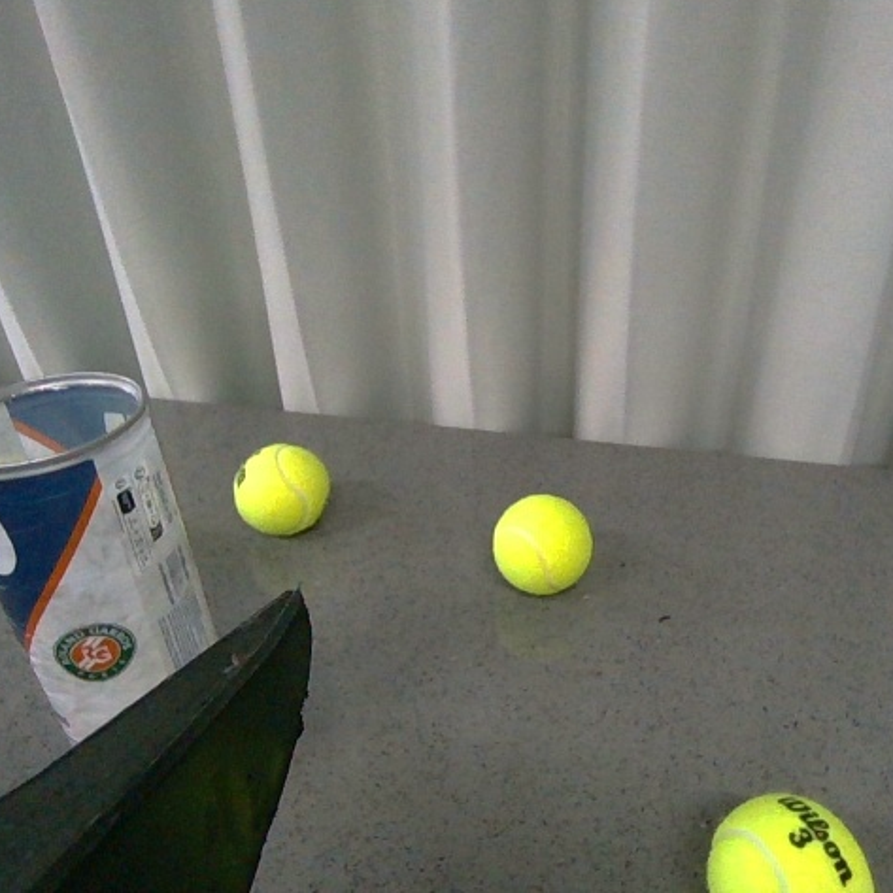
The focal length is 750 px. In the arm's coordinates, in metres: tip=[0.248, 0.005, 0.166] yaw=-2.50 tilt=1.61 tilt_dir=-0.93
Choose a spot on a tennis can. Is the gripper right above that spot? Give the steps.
Tennis can: at (61, 495)
Spot straight below the gripper: below the picture
Error right in the picture ≈ -0.190 m
Error up in the picture ≈ 0.155 m
Picture right, in the arm's axes = (cos(yaw), sin(yaw)) = (cos(-2.50), sin(-2.50)) = (-0.801, -0.598)
Picture up, in the arm's axes = (-sin(yaw), cos(yaw)) = (0.598, -0.801)
Move = error right × picture right + error up × picture up = -0.190 × (-0.801, -0.598) + 0.155 × (0.598, -0.801) = (0.245, -0.011) m
Goal = tip + move = (0.248, 0.005) + (0.245, -0.011) = (0.493, -0.006) m
Distance to move = √(0.245² + (-0.011)²) = 0.245 m
Lined up (within 0.02 m)? 0.245 ≥ 0.02, so no
